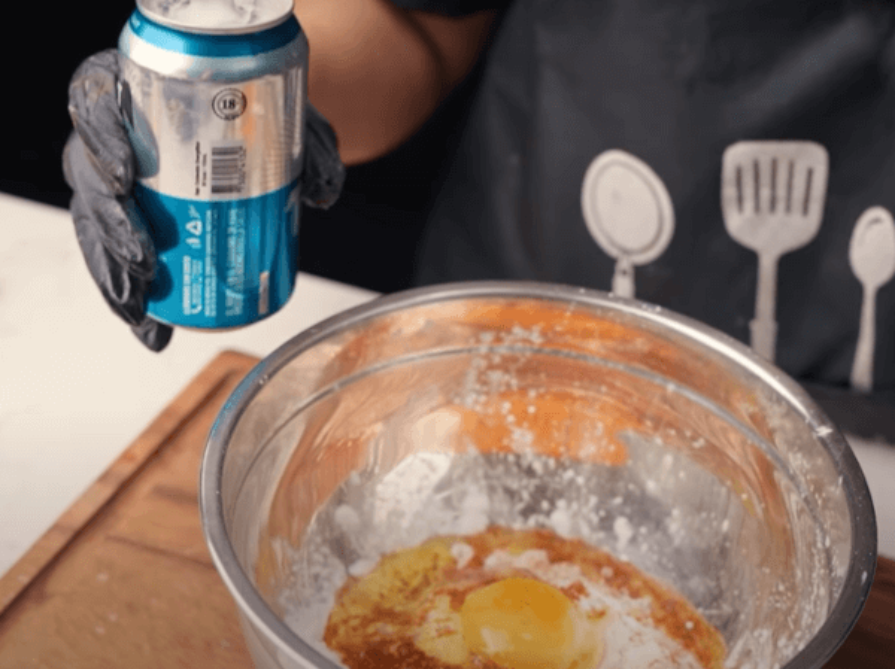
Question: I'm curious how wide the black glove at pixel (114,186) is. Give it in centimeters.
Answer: 10.3

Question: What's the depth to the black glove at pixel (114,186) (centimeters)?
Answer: 57.1

